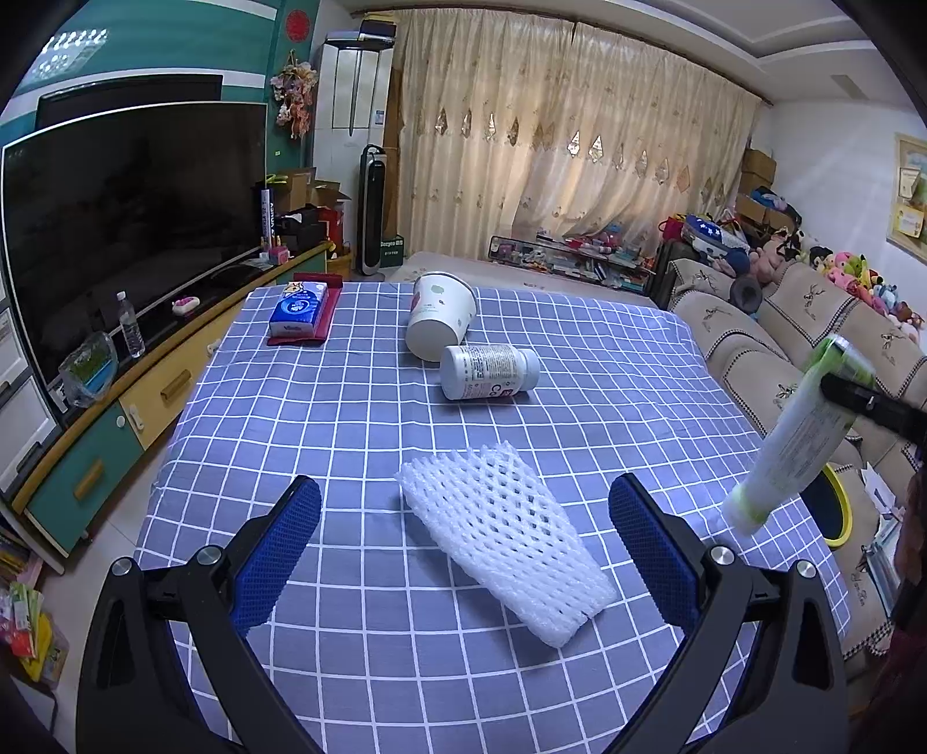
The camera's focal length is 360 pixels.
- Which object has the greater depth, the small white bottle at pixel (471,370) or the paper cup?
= paper cup
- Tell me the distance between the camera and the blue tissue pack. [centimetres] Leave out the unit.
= 35.7
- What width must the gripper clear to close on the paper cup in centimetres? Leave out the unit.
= 6.1
